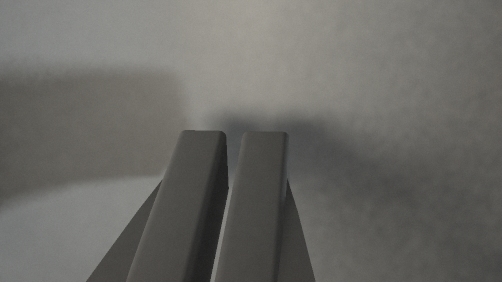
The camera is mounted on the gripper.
Q: in the tool frame, how should the end effector translate to align with the bowl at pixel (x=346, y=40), in centimeters?
Answer:
Right by 1.6 cm / up by 1.5 cm.
Does the ray from the fingers go within 5 cm of the spot at pixel (x=441, y=130)?
Options: No | Yes
Answer:
Yes
Forward gap along the approach axis between gripper tips and the bowl, in centimeters?
Answer:
0.8 cm.
What's the planar correction from the current tool axis to the spot at pixel (x=277, y=104), in centimeters?
Answer:
Right by 0.6 cm / up by 0.5 cm.
